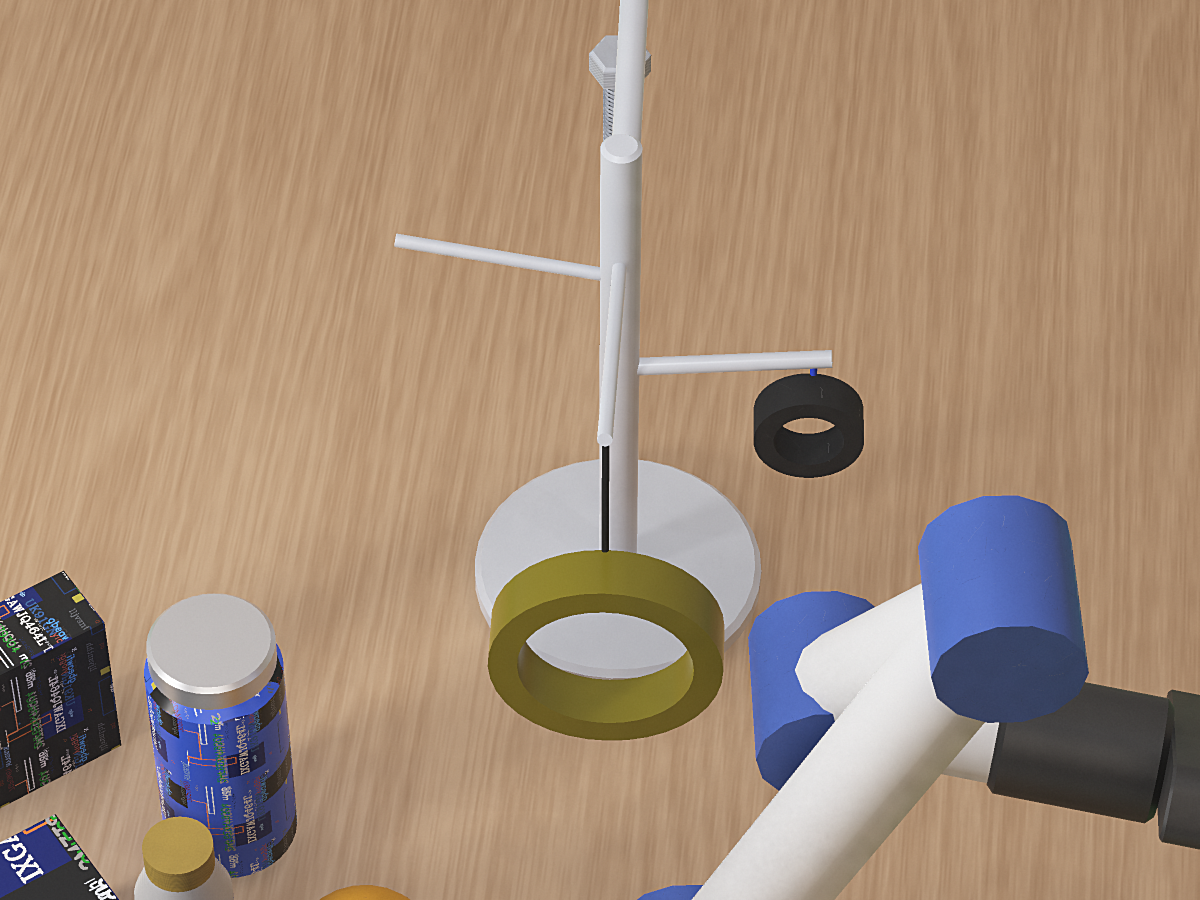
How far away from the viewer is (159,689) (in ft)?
5.88

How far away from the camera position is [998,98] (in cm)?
221.8

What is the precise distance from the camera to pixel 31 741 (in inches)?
74.29

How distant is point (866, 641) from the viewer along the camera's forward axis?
1586 mm

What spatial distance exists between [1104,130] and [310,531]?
49.3 centimetres

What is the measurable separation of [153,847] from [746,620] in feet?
1.13

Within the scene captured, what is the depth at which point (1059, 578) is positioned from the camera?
1.52 m

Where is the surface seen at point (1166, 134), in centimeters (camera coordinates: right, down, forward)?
(29.9, -16.7, 220.0)

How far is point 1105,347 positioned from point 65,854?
61.2 centimetres

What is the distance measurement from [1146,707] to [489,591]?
0.43m

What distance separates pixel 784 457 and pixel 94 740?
343 mm

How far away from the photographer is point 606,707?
71.70 inches

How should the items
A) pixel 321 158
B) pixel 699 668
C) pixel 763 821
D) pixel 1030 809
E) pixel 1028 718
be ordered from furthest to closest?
pixel 321 158, pixel 1030 809, pixel 699 668, pixel 763 821, pixel 1028 718

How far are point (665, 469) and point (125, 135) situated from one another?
0.37 meters

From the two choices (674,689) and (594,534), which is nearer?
(674,689)

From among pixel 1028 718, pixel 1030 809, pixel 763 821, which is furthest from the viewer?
pixel 1030 809

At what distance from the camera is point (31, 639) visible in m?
1.85

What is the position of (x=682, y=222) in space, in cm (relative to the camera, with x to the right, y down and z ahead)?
(4.3, -11.8, 215.6)

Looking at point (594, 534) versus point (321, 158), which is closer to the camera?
point (594, 534)

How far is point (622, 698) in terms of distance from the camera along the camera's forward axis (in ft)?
5.98

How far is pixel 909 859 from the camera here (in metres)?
1.89

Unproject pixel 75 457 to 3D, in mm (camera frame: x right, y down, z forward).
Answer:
(-258, 4, 2048)

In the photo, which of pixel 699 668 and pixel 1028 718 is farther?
pixel 699 668
